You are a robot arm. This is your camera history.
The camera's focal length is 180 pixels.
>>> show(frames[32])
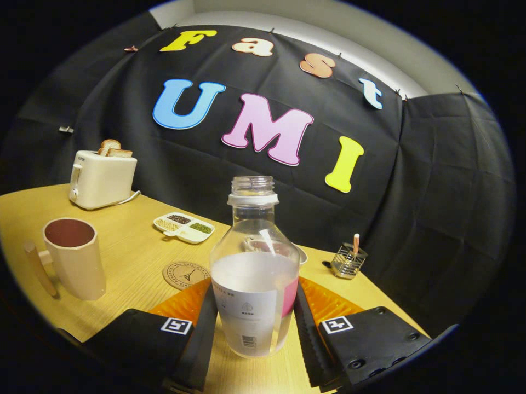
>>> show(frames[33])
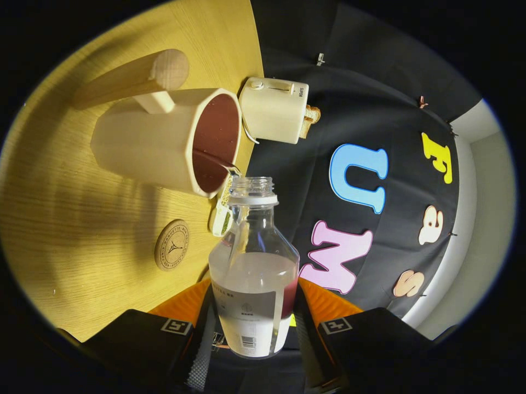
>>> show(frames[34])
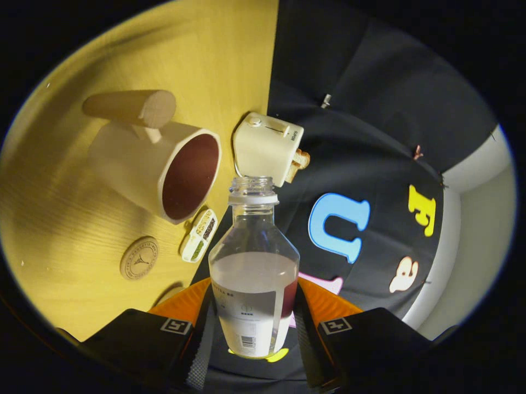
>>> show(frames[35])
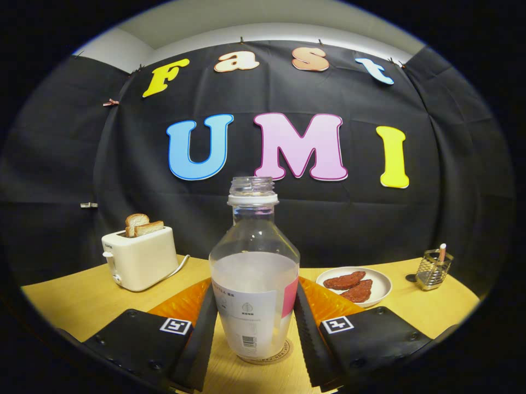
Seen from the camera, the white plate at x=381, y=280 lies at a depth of 0.33 metres.
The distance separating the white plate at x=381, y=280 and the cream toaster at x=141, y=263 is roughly 0.59 metres.
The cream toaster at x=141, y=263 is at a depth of 0.33 metres.
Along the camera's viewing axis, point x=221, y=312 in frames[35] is 0.10 metres out.
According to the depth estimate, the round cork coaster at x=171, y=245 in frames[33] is 0.22 metres from the camera.
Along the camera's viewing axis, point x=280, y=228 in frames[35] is 0.63 metres out.
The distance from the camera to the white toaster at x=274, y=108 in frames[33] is 0.34 metres.
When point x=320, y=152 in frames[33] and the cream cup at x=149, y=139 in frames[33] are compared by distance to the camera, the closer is the cream cup at x=149, y=139 in frames[33].
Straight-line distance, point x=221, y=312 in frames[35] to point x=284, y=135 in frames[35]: 0.63 metres.
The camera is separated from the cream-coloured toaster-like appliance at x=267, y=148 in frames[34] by 0.39 metres.
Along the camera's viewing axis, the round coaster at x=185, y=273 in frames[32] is 0.24 metres out.
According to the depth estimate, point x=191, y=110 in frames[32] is 0.64 metres from the camera.
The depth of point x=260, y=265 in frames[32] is 0.09 metres.
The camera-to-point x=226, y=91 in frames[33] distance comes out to 0.09 metres.
